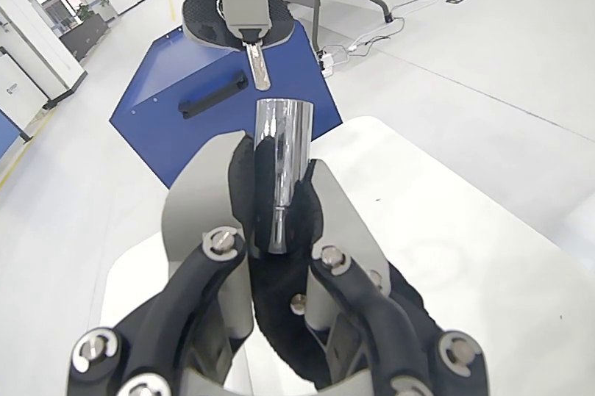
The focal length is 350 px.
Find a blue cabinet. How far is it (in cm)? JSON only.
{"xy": [175, 91], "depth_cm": 66.3}
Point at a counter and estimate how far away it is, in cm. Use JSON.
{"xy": [492, 253], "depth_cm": 37.9}
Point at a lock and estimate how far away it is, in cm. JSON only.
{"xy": [284, 157], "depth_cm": 11.8}
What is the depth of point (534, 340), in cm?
30.3
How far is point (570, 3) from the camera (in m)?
1.782
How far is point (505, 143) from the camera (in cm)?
130.8
